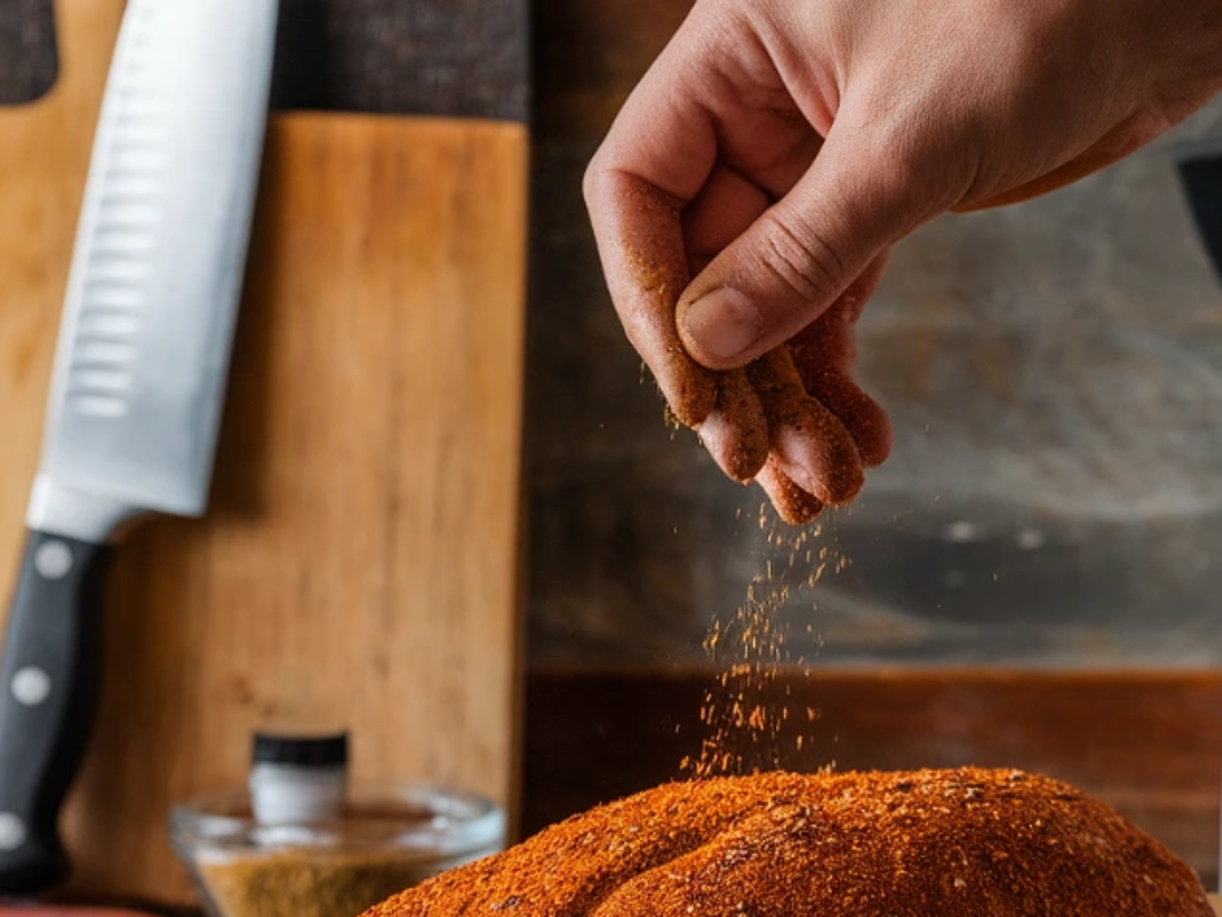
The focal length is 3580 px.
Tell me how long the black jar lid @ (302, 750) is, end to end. 3.0 cm
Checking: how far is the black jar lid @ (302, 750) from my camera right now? 114.2 cm
